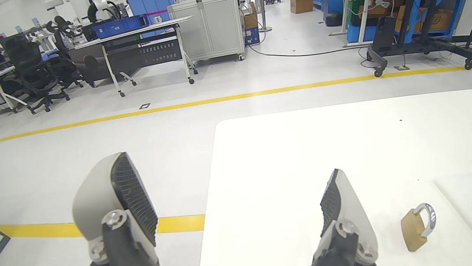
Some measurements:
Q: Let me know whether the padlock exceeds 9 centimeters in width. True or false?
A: False
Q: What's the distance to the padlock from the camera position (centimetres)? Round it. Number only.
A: 23
